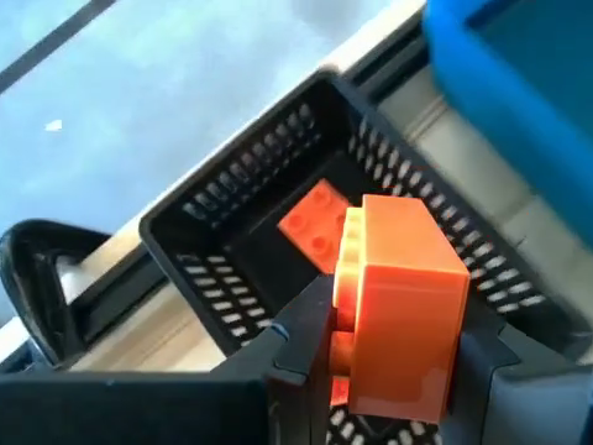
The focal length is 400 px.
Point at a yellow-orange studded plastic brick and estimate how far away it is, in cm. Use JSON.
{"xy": [403, 277], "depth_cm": 7.4}
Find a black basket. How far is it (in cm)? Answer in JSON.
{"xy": [323, 136], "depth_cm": 20.7}
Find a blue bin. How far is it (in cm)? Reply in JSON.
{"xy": [589, 82], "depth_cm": 21.2}
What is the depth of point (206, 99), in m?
1.183
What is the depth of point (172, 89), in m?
1.206
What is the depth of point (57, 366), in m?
0.192
